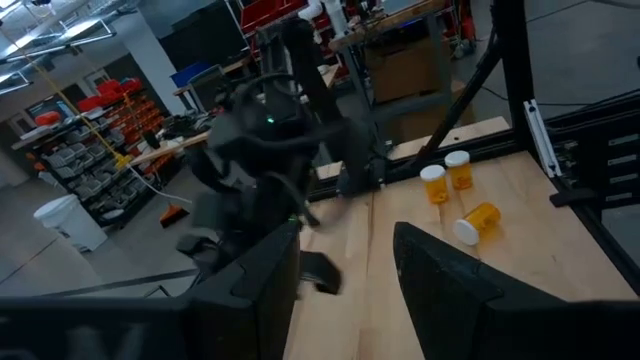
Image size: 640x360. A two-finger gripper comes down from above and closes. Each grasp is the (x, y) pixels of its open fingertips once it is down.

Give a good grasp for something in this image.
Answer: [[454, 238], [504, 216]]

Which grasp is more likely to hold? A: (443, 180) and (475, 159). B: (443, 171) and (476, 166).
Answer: B

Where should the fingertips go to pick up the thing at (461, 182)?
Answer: [[443, 173], [476, 166]]

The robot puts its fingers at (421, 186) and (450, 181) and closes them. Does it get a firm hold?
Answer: Yes

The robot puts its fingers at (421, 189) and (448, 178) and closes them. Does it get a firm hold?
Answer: Yes

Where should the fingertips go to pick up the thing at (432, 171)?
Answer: [[419, 188], [452, 179]]

